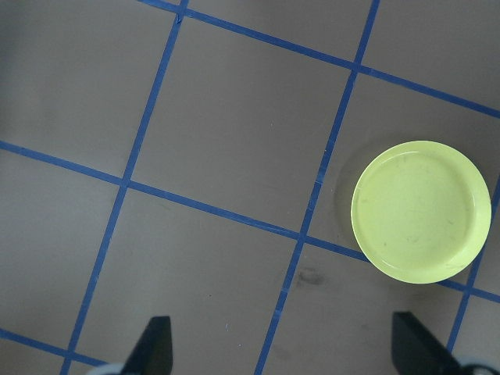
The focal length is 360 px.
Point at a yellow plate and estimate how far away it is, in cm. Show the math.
Position in the image: (420, 208)
Endpoints: (371, 262), (470, 162)
Span in pixels = √((470 − 371)² + (262 − 162)²) = 141 px
Actual span ≈ 18.2 cm
Distance from the camera = focal length × actual span ÷ span in pixels = 360 × 18.2 ÷ 141 = 46.5 cm
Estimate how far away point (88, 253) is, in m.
0.472
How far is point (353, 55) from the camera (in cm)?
47.8
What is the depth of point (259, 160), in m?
0.477
